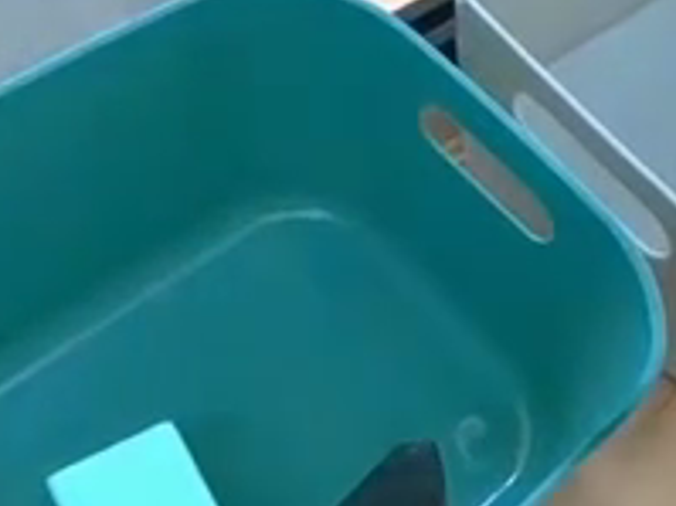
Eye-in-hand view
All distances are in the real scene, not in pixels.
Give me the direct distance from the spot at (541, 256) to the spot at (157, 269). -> Around 111 mm, point to point.
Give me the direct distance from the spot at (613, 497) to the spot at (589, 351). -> Around 51 mm, point to point.
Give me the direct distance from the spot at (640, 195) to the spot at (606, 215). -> Around 15 mm, point to point.
